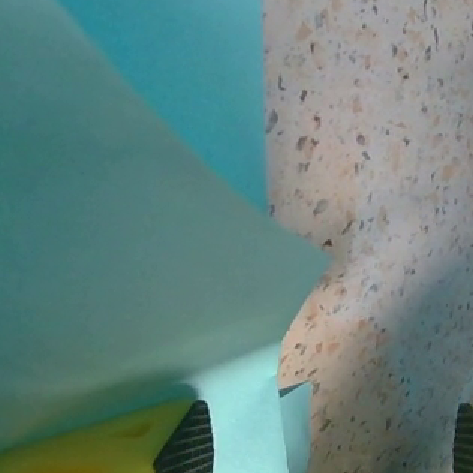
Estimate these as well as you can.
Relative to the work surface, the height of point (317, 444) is 0.0 cm.
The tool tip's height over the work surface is 1.9 cm.
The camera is 6.9 cm above the work surface.
